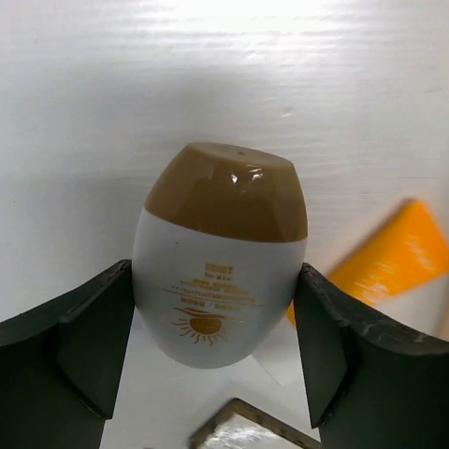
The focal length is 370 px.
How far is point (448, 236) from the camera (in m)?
0.19
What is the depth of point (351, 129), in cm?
16.6
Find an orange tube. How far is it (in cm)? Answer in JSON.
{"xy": [398, 258], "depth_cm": 17.8}
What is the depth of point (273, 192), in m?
0.12
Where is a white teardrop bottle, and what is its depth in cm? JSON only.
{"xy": [215, 271], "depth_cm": 11.5}
